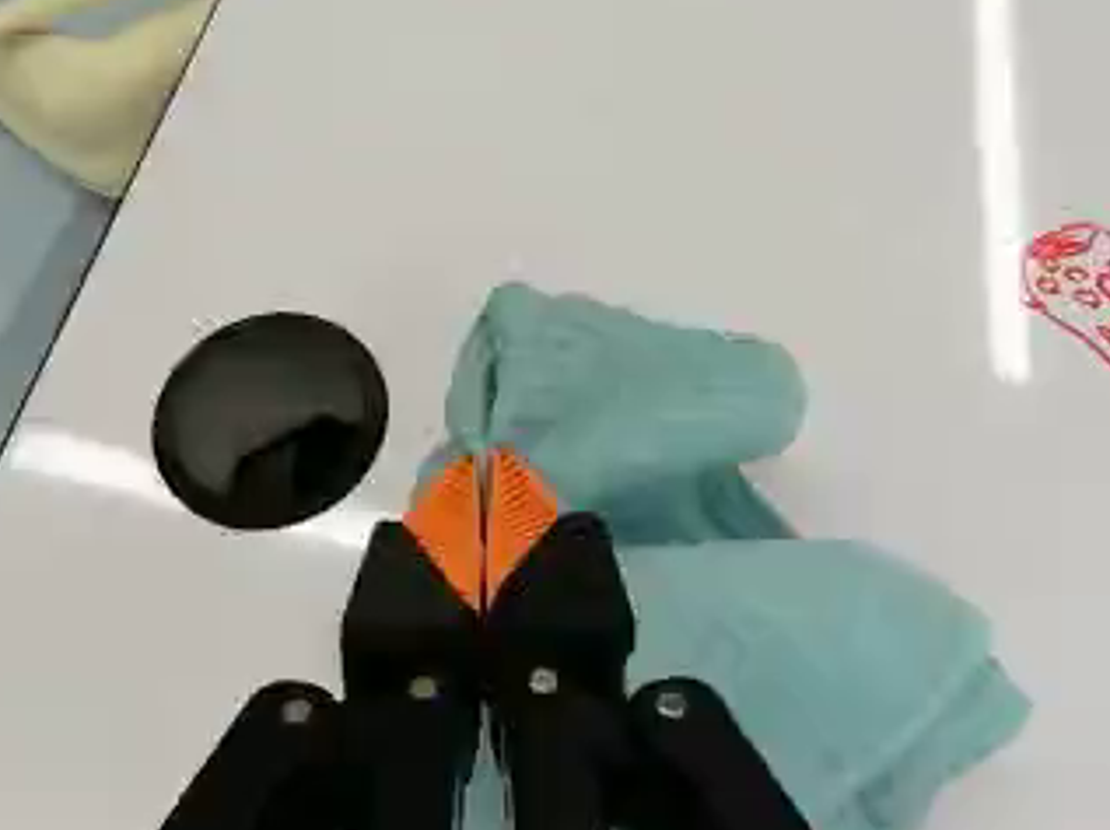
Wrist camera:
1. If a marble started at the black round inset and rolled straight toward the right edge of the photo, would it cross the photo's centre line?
yes
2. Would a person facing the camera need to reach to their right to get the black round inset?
yes
